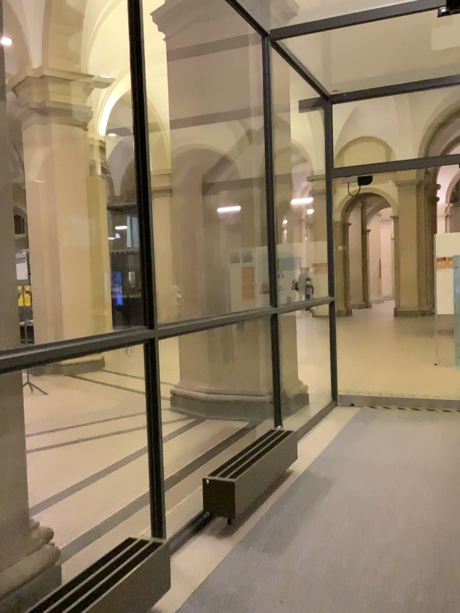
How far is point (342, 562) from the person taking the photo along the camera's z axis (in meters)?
3.04

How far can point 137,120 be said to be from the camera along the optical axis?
3006mm

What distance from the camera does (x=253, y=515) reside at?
3.70 meters

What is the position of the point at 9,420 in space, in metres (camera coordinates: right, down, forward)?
(-0.94, 0.49, 2.68)

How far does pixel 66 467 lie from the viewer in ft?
15.1

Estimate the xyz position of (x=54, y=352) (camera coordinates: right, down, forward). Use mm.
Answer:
(-671, 175, 2405)

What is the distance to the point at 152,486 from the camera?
296 cm

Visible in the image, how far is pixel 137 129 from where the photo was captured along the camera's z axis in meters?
3.00

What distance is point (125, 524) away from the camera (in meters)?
3.59

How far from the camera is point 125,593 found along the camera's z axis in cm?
237

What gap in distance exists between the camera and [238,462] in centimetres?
385

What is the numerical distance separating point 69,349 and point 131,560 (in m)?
0.88

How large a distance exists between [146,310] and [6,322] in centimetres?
69

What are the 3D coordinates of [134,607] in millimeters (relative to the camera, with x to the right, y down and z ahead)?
(-371, 1172, 2453)

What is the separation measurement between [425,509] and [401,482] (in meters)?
0.45
